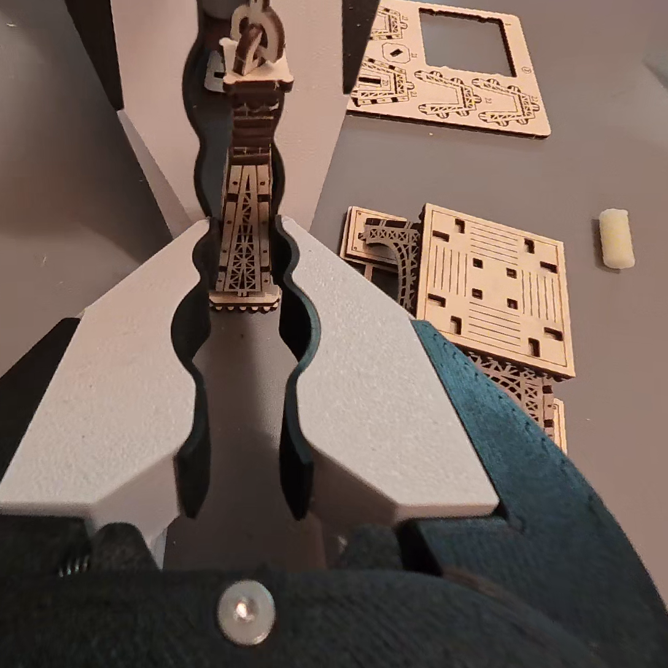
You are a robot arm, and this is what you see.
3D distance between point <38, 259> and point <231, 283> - 73 mm
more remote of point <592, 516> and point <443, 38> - point <443, 38>
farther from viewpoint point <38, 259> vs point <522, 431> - point <38, 259>
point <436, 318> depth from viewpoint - 152 mm
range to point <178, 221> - 153 mm
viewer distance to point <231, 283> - 163 mm
